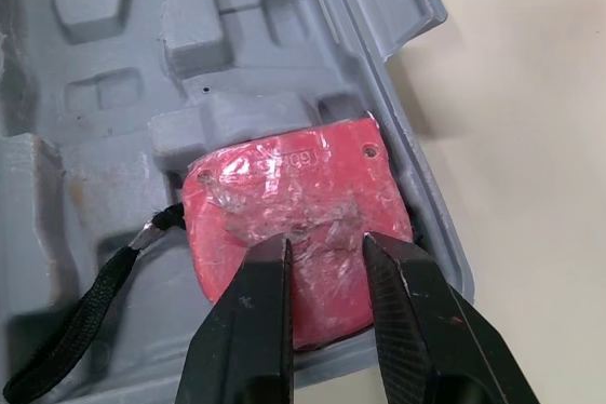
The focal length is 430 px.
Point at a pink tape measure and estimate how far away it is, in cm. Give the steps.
Position in the image: (290, 198)
Opposite edges: (273, 135), (328, 342)
Size in pixels = √((328 − 273)² + (342 − 135)²) = 214 px
Real size ≈ 5.3 cm
Distance = focal length × real size ÷ size in pixels = 430 × 5.3 ÷ 214 = 10.6 cm
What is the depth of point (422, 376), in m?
0.06
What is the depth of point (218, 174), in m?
0.11
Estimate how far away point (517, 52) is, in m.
0.14
